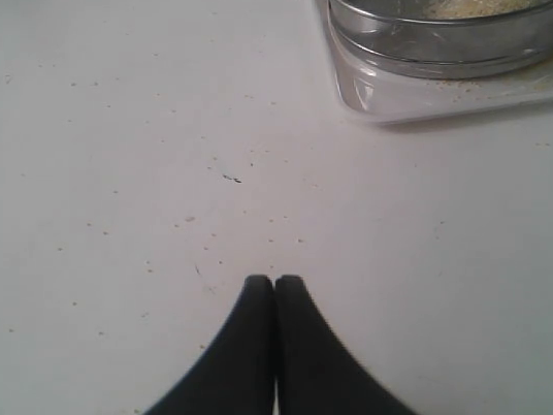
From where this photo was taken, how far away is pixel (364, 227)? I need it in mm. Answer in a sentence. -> Pixel (364, 227) is at a depth of 284 millimeters.
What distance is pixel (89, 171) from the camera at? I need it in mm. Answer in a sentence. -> The z-distance from the camera to pixel (89, 171) is 345 millimeters.
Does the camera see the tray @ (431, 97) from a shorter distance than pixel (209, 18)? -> Yes
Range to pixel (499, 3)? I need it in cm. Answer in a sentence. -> Measured from the camera, pixel (499, 3) is 38.4 centimeters away.
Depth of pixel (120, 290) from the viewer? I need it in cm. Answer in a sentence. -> From the lens, pixel (120, 290) is about 27.6 centimeters away.
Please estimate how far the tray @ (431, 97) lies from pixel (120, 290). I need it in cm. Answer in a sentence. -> distance from the tray @ (431, 97) to pixel (120, 290) is roughly 23.5 centimeters
